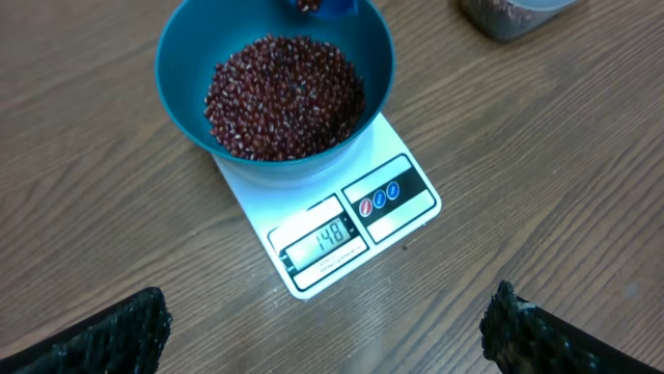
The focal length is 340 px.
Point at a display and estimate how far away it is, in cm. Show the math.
Position in the image: (326, 239)
Edges: (291, 260), (345, 227)
Size in the image = √((345 - 291)² + (260 - 227)²) = 63 px
True size ≈ 5.2 cm
Distance = focal length × true size / size in the image = 340 × 5.2 / 63 = 28.1 cm
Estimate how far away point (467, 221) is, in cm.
30.8
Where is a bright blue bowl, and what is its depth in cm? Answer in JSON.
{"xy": [213, 26], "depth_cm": 27.3}
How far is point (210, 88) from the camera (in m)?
0.283
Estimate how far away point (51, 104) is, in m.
0.333
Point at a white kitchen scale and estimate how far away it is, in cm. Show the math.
Position in the image: (328, 217)
Edges: (255, 230), (404, 146)
Size in the image = √((404 - 255)² + (230 - 146)²) = 171 px
True size ≈ 15.1 cm
Distance = focal length × true size / size in the image = 340 × 15.1 / 171 = 30.0 cm
